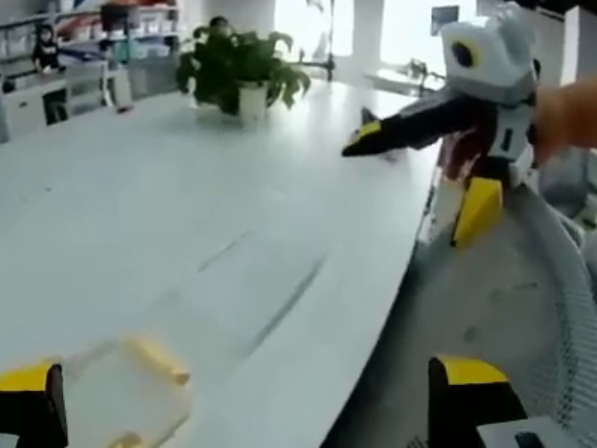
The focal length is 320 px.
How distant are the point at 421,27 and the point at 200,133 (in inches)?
204.64

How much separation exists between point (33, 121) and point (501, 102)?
9.948 feet

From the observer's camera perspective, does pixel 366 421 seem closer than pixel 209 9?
Yes

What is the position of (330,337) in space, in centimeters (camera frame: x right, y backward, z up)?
(3.3, -29.2, -10.8)

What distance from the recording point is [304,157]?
2.243ft

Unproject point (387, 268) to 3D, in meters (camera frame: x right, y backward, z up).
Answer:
(0.112, -0.389, -0.055)

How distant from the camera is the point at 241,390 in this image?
233 millimetres

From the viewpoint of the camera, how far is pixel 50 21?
2.993 meters

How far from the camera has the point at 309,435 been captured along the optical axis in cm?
20.6

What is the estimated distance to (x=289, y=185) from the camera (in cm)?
55.5

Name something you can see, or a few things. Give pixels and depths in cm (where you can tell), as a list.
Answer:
- clear container (118, 418)
- potted plant (239, 74): 75.8 cm
- white worktop (136, 233): 38.9 cm

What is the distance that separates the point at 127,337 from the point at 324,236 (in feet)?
0.912

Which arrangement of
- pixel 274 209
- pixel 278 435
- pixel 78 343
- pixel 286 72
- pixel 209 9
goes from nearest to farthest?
1. pixel 278 435
2. pixel 78 343
3. pixel 274 209
4. pixel 286 72
5. pixel 209 9

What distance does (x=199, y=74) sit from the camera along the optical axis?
760 mm

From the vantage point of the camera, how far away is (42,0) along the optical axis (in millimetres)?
2762

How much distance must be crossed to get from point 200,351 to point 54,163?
0.618 m

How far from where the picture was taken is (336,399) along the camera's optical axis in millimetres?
236

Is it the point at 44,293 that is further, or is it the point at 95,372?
the point at 44,293
